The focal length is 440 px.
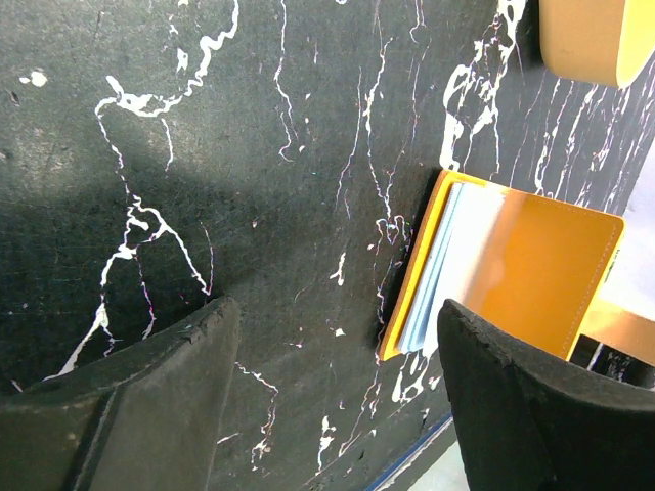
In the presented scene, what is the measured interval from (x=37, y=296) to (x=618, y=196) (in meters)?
0.63

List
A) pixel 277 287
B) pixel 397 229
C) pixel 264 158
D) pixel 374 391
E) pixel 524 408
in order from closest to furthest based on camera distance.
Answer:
pixel 524 408 → pixel 264 158 → pixel 277 287 → pixel 397 229 → pixel 374 391

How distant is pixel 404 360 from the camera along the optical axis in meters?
0.27

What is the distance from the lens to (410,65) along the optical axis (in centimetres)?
17.0

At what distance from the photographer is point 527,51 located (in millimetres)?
233

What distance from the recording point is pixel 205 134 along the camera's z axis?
0.398 ft

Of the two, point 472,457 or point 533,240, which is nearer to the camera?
point 472,457

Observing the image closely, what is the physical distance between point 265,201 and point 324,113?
0.04m

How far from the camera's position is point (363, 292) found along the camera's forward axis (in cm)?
20.8

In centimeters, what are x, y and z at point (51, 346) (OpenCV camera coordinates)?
(-7.0, 2.6, 11.4)

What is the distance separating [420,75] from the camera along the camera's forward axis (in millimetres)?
177

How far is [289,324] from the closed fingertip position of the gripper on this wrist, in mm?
35

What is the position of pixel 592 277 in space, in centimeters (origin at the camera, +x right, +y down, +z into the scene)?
(13.7, 1.7, 22.3)

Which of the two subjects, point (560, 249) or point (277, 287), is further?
point (560, 249)

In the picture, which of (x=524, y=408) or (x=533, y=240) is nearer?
(x=524, y=408)

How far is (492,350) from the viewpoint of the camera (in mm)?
93

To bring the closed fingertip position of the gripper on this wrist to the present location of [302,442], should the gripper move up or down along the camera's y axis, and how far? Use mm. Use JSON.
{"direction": "down", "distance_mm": 80}

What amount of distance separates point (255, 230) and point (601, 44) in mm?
187

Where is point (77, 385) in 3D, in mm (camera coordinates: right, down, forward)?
(-41, 23, 74)

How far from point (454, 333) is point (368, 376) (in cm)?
13.1

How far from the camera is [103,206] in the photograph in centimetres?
10.9

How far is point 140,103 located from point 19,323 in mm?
60

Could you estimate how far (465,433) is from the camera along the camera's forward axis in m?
0.11

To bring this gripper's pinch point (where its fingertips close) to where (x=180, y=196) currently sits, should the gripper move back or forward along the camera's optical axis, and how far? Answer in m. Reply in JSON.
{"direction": "back", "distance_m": 0.026}

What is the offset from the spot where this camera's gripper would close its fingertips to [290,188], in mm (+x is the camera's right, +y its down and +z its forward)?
(-15, -38, 1)

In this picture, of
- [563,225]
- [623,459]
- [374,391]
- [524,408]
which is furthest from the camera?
[374,391]

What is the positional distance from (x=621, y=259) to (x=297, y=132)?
712mm
